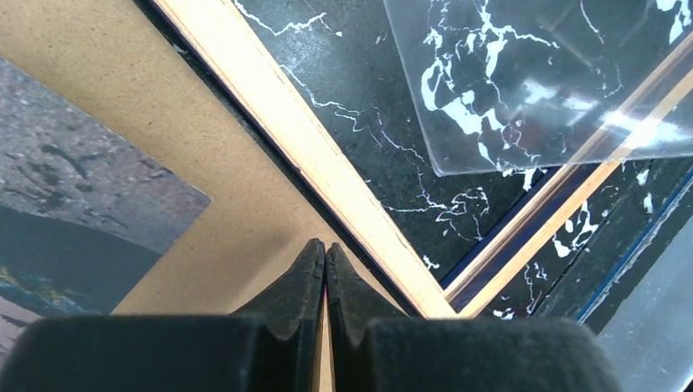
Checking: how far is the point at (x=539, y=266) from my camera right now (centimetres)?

28.3 cm

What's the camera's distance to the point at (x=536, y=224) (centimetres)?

24.0 cm

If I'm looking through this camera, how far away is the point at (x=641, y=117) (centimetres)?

27.6 cm

